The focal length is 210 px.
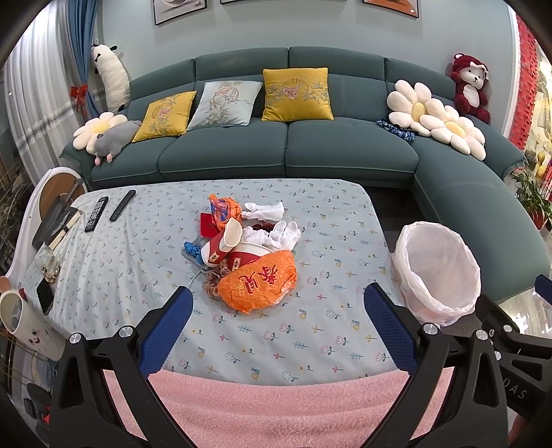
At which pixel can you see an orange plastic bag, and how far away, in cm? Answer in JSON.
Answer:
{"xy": [257, 284], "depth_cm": 35.2}

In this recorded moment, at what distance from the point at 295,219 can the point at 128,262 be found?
447 millimetres

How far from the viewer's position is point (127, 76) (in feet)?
4.150

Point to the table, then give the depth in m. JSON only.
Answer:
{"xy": [138, 248], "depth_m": 0.472}

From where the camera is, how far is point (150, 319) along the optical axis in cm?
7.5

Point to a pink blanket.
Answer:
(276, 410)

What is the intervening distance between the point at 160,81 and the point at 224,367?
75.72 inches

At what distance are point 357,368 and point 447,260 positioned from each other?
0.403 metres

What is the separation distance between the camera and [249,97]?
45.78 inches

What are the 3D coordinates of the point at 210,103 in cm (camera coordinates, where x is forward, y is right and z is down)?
(114.2, -42.1, -76.1)

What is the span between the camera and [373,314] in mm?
99

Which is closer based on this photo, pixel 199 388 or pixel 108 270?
pixel 199 388

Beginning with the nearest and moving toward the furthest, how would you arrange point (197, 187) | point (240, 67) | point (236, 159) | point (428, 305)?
1. point (428, 305)
2. point (197, 187)
3. point (236, 159)
4. point (240, 67)

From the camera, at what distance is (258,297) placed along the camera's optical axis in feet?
1.130

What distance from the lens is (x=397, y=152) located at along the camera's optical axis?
0.909 m

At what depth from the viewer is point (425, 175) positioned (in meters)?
0.827

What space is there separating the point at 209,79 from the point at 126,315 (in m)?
1.602

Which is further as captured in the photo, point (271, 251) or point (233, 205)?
point (233, 205)

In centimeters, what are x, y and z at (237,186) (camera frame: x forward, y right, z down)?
(64.0, -12.2, -11.6)

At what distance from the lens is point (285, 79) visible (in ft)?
3.683
